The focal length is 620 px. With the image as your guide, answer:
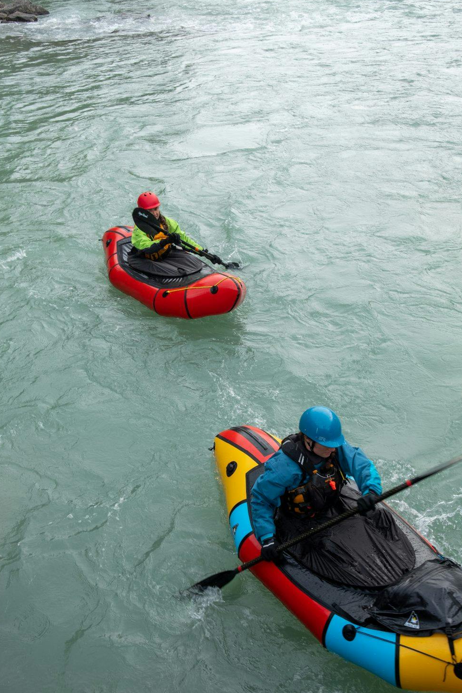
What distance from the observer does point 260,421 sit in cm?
539

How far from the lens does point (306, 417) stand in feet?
11.7

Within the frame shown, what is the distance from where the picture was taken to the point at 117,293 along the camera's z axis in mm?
7207

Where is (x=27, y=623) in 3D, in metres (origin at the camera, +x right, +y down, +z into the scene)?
(-1.32, 1.80, 3.96)

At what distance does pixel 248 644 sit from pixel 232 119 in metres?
10.8

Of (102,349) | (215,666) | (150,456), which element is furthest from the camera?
(102,349)

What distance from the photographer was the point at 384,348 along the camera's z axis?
20.7 feet

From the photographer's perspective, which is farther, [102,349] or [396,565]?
[102,349]

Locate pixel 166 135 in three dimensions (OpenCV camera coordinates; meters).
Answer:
(-1.23, -4.02, 11.83)

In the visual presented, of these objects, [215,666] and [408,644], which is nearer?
[408,644]

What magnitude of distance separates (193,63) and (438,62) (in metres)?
6.12

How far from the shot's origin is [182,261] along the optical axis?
6879 mm

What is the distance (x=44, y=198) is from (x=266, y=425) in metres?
6.17

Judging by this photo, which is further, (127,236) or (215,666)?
(127,236)

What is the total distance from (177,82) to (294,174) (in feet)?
21.1

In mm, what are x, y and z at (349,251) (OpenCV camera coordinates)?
(1528, -1219, 7980)

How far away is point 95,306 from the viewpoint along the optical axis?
23.2 ft

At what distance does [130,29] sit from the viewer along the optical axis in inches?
790

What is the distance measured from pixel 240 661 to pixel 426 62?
1500 cm

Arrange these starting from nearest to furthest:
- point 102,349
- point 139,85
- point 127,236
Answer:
point 102,349 < point 127,236 < point 139,85

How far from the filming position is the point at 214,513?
4.59 m

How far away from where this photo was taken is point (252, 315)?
6.83m

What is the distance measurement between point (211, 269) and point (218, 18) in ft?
57.5
